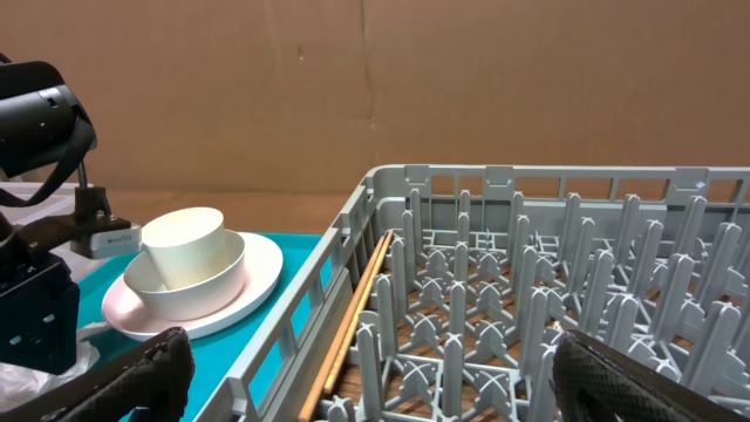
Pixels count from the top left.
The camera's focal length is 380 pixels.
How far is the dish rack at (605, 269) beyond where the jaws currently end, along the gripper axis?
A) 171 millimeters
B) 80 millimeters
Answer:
A
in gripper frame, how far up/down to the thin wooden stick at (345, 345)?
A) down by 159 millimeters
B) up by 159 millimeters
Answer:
A
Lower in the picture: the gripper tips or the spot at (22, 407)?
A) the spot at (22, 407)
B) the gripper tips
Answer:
A
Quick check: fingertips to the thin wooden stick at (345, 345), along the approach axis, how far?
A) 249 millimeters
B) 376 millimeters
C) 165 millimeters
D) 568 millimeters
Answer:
C
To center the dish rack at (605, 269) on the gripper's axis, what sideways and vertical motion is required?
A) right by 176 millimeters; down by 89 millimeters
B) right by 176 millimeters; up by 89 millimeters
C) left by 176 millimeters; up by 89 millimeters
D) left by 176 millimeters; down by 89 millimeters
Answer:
A
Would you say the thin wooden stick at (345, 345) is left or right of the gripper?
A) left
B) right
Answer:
A
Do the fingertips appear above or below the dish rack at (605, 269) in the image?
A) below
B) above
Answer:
A
